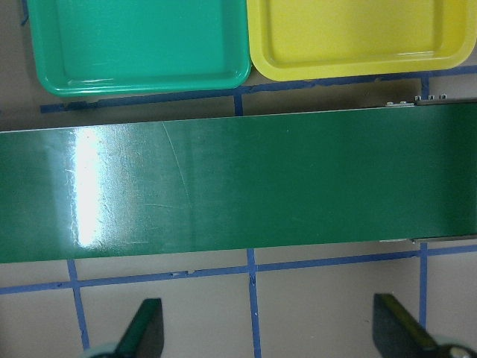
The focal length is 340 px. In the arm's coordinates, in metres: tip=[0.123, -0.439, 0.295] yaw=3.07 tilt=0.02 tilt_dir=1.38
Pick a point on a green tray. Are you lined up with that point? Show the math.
Green tray: pixel (103, 46)
Going straight down, the gripper lands at: (252, 207)
Error right in the picture ≈ -0.177 m
Error up in the picture ≈ 0.191 m
Picture right, in the arm's axes = (cos(yaw), sin(yaw)) = (cos(3.07), sin(3.07)) = (-0.997, 0.072)
Picture up, in the arm's axes = (-sin(yaw), cos(yaw)) = (-0.072, -0.997)
Move = error right × picture right + error up × picture up = -0.177 × (-0.997, 0.072) + 0.191 × (-0.072, -0.997) = (0.163, -0.203) m
Target = tip + move = (0.123, -0.439) + (0.163, -0.203) = (0.286, -0.642) m
Length of the move = √(0.163² + (-0.203)²) = 0.260 m
Lined up (within 0.02 m)? 0.260 ≥ 0.02, so no
